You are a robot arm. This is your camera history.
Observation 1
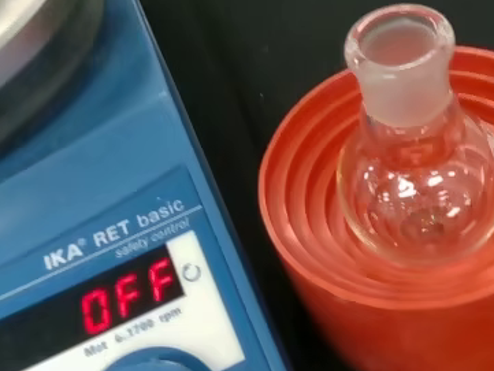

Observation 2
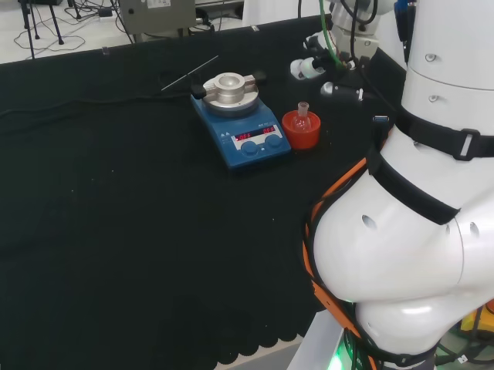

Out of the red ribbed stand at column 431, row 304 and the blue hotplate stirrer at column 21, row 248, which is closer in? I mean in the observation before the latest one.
Comparing the red ribbed stand at column 431, row 304 with the blue hotplate stirrer at column 21, row 248, the nearer to the camera is the red ribbed stand.
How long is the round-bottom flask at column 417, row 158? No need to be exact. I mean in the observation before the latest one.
In the real world, the longest dimension of the round-bottom flask at column 417, row 158 is about 7cm.
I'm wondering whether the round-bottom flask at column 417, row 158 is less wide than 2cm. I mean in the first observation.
Nope
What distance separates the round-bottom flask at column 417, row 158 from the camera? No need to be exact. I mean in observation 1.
The distance between the lens and the round-bottom flask at column 417, row 158 is 22cm.
